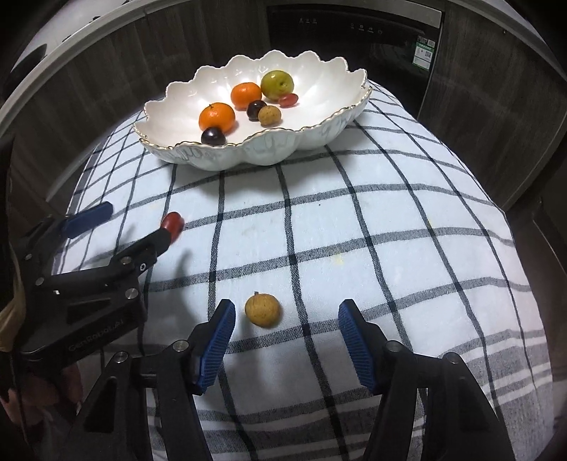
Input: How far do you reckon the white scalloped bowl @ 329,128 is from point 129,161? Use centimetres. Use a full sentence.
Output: distance from the white scalloped bowl @ 329,128 to point 129,161 is roughly 28.5 cm
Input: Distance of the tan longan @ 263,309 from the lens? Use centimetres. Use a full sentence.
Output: The camera's distance to the tan longan @ 263,309 comes out to 12.7 cm.
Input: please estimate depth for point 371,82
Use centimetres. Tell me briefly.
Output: Point 371,82 lies at roughly 31.6 cm from the camera.
